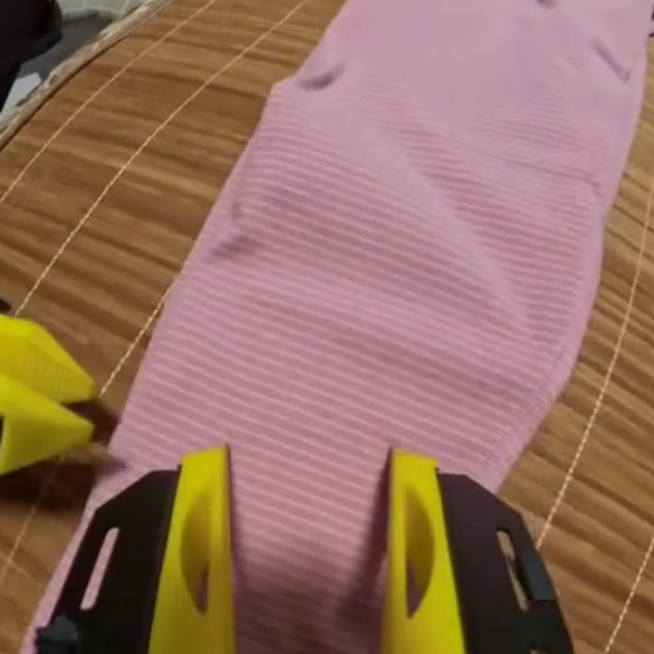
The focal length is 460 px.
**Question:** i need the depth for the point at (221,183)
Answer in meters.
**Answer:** Maybe 0.250 meters.

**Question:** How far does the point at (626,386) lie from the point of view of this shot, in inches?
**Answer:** About 8.0 inches.

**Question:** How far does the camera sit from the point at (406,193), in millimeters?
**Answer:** It's 218 millimeters away.

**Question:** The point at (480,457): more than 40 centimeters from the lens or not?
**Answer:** No.

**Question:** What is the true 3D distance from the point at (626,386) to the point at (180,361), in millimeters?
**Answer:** Roughly 212 millimeters in a straight line.

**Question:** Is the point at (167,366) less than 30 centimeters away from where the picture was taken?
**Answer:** Yes.

